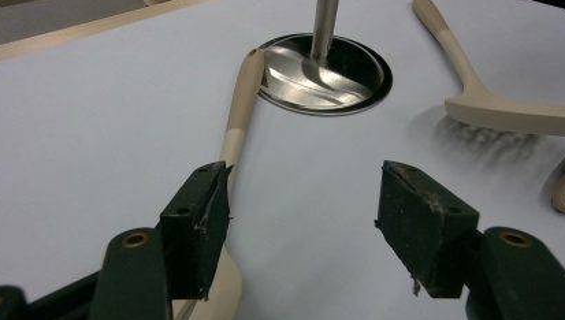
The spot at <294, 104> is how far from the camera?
approx. 26.3 centimetres
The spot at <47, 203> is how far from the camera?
approx. 19.3 centimetres
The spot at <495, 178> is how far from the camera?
approx. 21.5 centimetres
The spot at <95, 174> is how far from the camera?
approx. 21.0 centimetres
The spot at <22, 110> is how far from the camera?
approx. 25.9 centimetres
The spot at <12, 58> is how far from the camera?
approx. 31.7 centimetres
